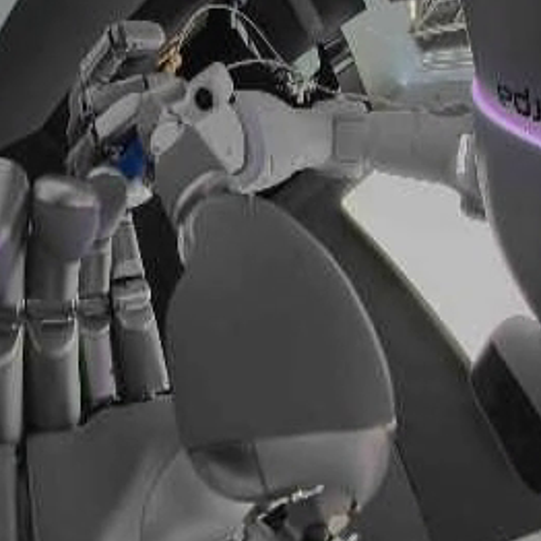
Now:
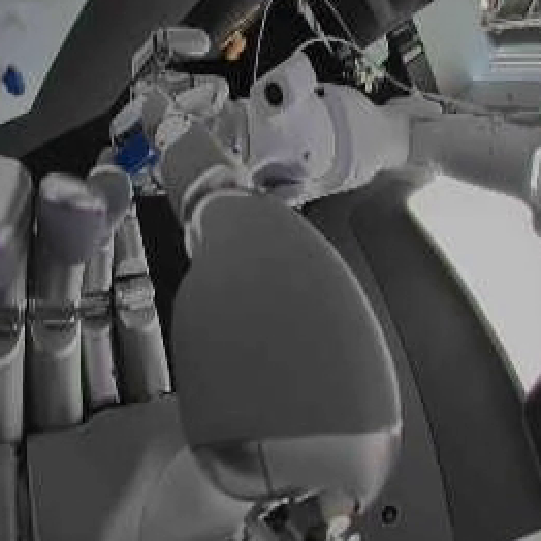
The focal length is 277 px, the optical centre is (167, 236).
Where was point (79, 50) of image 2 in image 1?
[2, 66]
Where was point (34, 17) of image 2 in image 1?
out of view
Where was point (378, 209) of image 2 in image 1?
[313, 213]
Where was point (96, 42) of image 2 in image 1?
[20, 58]
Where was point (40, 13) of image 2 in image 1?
out of view
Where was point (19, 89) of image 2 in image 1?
out of view
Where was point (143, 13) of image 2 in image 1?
[69, 28]
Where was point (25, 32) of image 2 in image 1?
out of view
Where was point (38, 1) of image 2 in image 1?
out of view
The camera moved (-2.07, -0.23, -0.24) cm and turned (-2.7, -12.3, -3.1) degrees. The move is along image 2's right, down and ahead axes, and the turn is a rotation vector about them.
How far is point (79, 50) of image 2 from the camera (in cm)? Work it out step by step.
In image 1: (2, 66)
Lens distortion: too large to triangulate
Estimated depth ~ 35.1 cm
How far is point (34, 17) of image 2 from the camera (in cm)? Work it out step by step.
In image 1: out of view, so can't triangulate
Estimated depth ~ 21.5 cm
